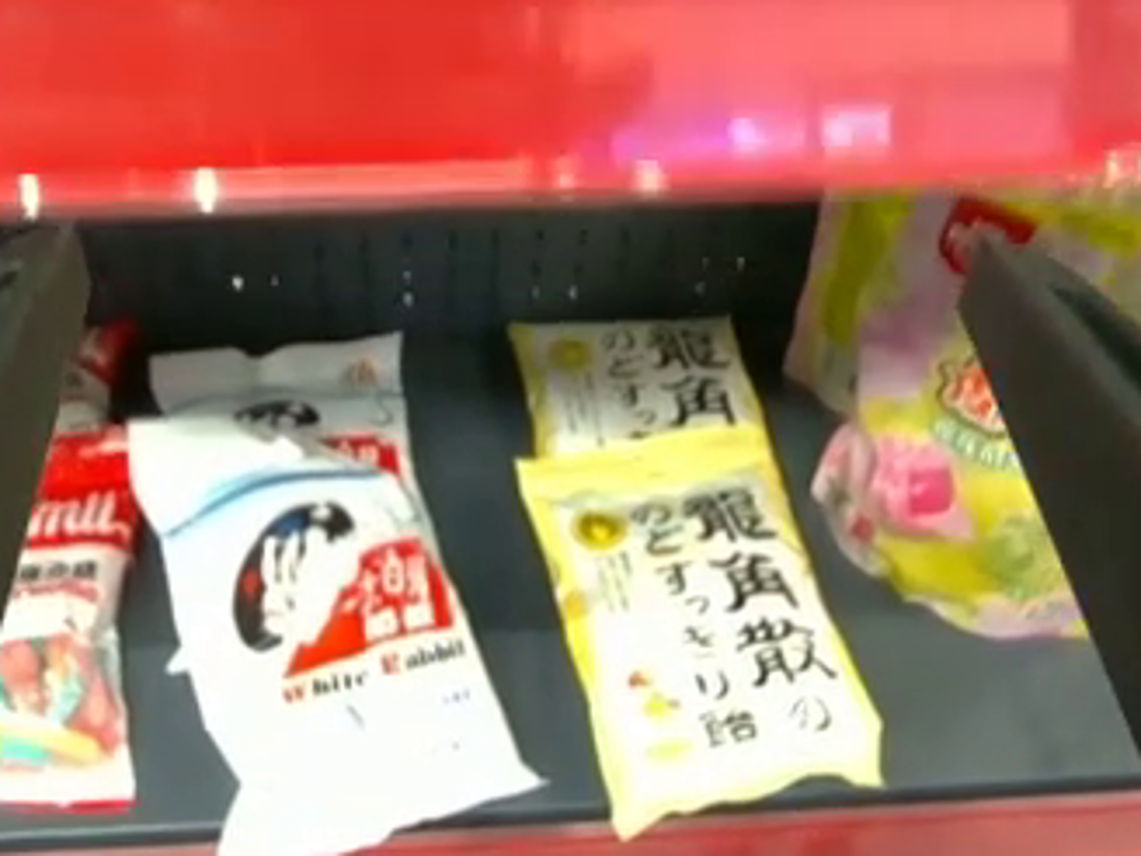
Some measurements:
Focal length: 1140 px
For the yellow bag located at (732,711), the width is 11.6 cm.
